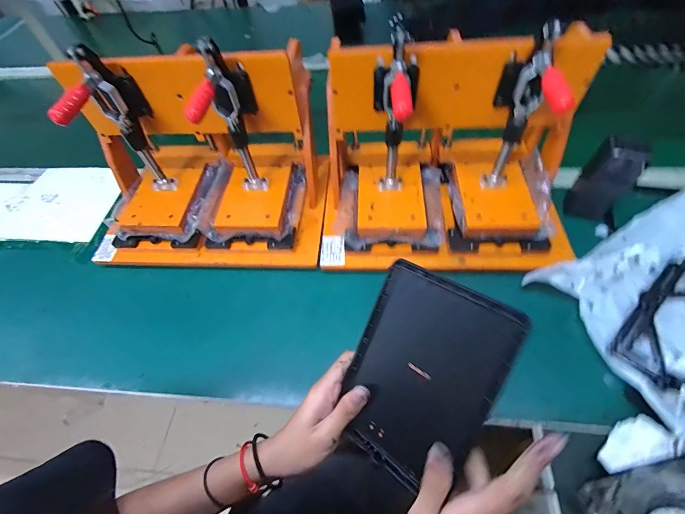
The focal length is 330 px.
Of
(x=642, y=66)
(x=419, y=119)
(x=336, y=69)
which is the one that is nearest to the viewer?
(x=336, y=69)

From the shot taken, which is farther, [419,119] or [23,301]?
[23,301]

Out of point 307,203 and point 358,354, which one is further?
point 307,203

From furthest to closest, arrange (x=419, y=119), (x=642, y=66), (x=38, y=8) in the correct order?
(x=38, y=8), (x=642, y=66), (x=419, y=119)

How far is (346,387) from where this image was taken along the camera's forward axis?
307mm

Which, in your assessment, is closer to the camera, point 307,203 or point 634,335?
point 634,335

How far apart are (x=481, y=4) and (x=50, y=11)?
1678mm

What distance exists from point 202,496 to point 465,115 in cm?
54.4

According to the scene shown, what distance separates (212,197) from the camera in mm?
554

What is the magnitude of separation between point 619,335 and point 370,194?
38.8cm

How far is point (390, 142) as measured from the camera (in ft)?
1.52

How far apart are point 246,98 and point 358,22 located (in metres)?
0.67

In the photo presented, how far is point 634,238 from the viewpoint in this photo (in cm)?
49.8

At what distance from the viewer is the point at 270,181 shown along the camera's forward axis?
57.9 cm

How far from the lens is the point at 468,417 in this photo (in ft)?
0.79

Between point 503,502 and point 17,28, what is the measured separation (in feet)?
6.62

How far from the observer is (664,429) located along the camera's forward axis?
1.171 ft

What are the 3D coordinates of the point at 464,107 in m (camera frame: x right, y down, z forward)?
(0.167, -0.205, 0.455)

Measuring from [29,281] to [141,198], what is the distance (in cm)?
23.9

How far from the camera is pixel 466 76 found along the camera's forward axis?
1.385ft

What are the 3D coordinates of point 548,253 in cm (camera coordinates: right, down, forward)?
(30.1, -0.5, 48.5)

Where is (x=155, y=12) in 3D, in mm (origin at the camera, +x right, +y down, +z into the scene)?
(-628, -821, 1113)

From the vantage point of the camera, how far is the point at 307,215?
57.4 centimetres
